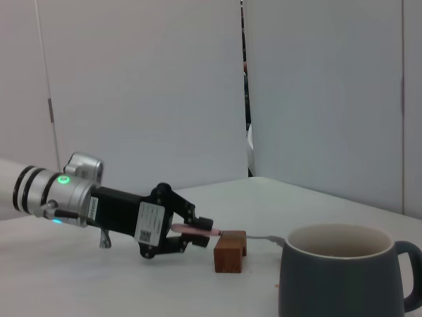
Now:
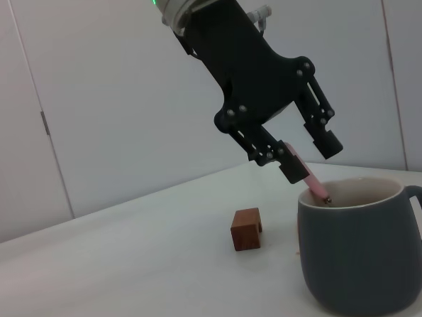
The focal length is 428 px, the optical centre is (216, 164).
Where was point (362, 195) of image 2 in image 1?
[349, 242]
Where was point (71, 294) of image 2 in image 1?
[44, 290]
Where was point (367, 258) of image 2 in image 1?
[343, 312]
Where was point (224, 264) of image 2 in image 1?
[202, 285]
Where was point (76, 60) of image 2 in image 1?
[90, 50]
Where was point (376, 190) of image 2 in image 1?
[365, 240]
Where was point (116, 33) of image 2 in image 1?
[135, 30]
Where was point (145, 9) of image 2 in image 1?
[167, 10]
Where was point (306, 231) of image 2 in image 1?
[286, 272]
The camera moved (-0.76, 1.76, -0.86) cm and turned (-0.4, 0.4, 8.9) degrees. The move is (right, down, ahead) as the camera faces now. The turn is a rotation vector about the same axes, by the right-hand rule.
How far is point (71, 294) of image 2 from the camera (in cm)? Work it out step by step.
Same point in image 1: (44, 290)
Lens distortion: small
Corrected for the turn = (44, 290) rotated by (0.4, -0.4, -8.9) degrees = (62, 312)
Shift in y = 312 - 294 = 18 px
Pixels from centre = 312 - 164 = 148 px
Depth = (focal length * move down - pixels from centre * move ahead) / shift = (428 * 1.76 - 148 * (-0.86)) / 18 = (753.28 - (-127.28)) / 18 = 880.56 / 18 = 48.9 cm
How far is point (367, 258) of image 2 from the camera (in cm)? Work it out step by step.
Same point in image 1: (343, 312)
Lens distortion: small
Corrected for the turn = (343, 312) rotated by (0.4, -0.4, -8.9) degrees = (361, 287)
Shift in y = 287 - 258 = 29 px
Pixels from centre = 287 - 164 = 123 px
Depth = (focal length * move down - pixels from centre * move ahead) / shift = (428 * 1.76 - 123 * (-0.86)) / 29 = (753.28 - (-105.78)) / 29 = 859.06 / 29 = 29.6 cm
